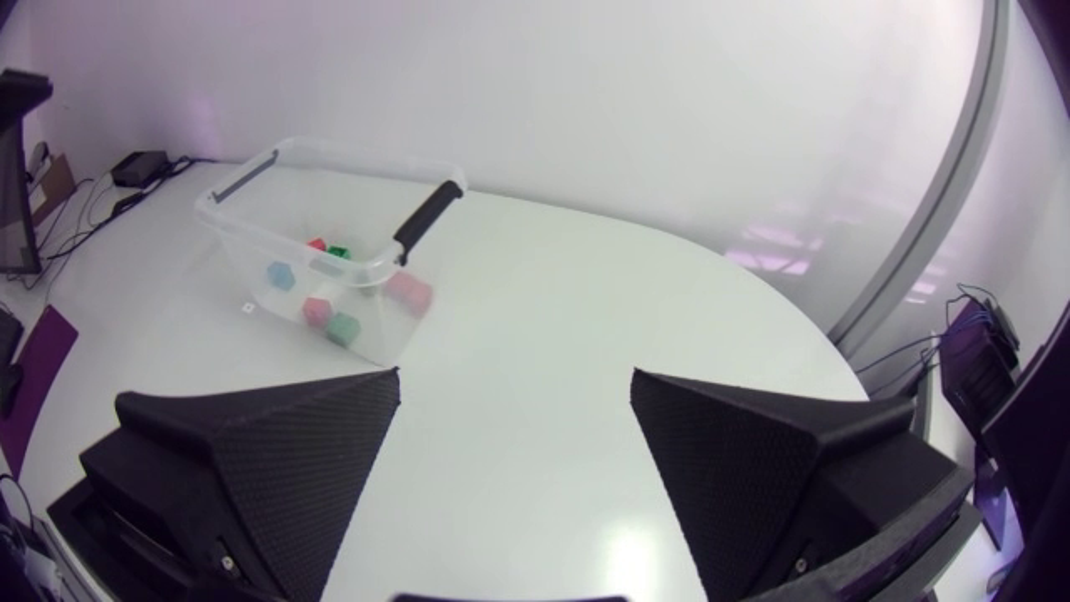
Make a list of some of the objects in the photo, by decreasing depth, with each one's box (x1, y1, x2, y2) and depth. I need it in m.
- clear plastic bin: [196, 139, 466, 366], 0.468 m
- red block: [385, 273, 433, 318], 0.423 m
- green block: [326, 313, 361, 348], 0.375 m
- red block: [303, 298, 333, 328], 0.373 m
- blue block: [268, 261, 296, 291], 0.348 m

